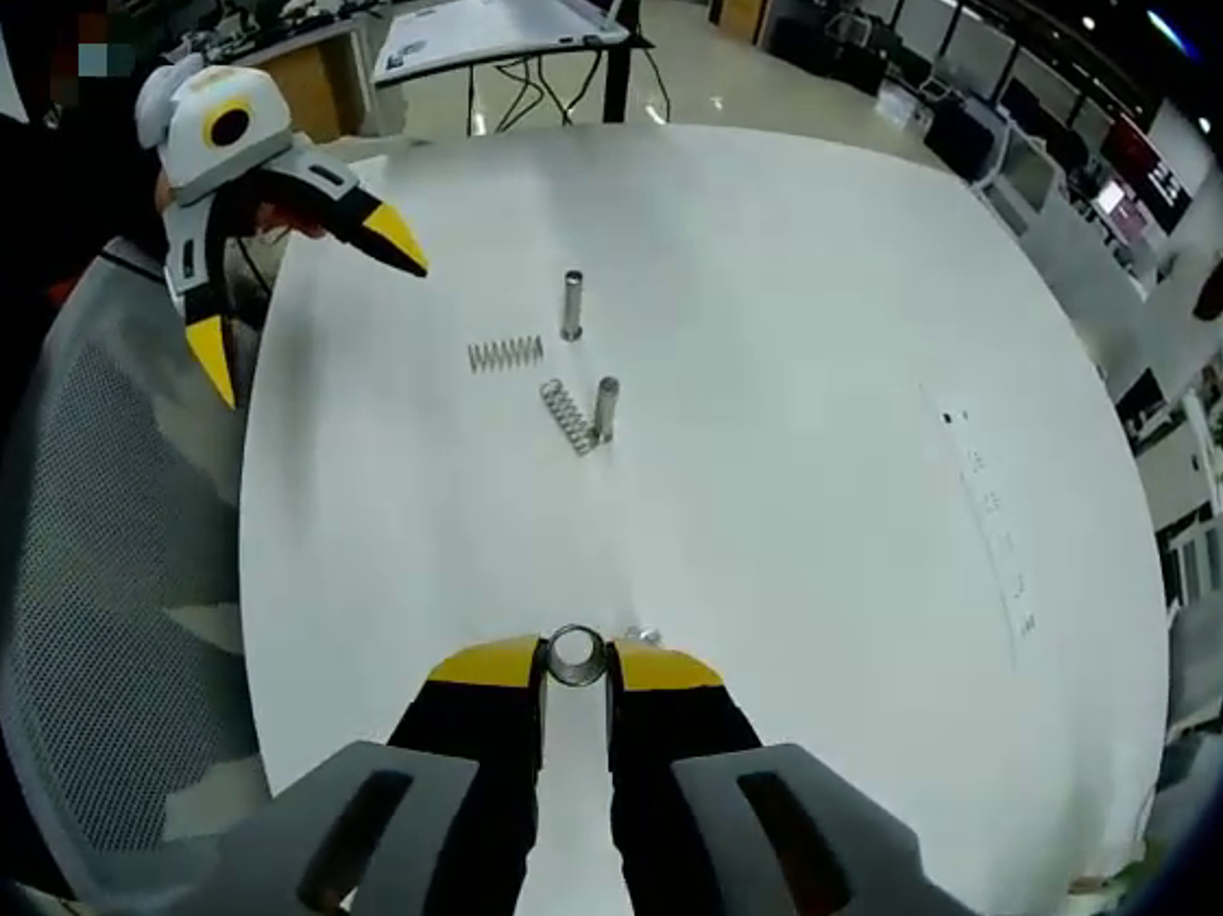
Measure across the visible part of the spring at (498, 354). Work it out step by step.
True size ≈ 5.3 cm
Opposite edges: (469, 359), (542, 348)
Size in the image = √((542 - 469)² + (359 - 348)²) = 74 px
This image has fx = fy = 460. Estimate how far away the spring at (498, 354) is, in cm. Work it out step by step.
Distance from the camera = focal length × true size / size in the image = 460 × 5.3 / 74 = 32.9 cm
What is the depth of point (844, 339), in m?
0.349
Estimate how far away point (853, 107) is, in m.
2.571
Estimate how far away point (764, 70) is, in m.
2.669
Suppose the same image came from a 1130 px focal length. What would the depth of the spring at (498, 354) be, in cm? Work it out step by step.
Distance from the camera = focal length × true size / size in the image = 1130 × 5.3 / 74 = 80.9 cm
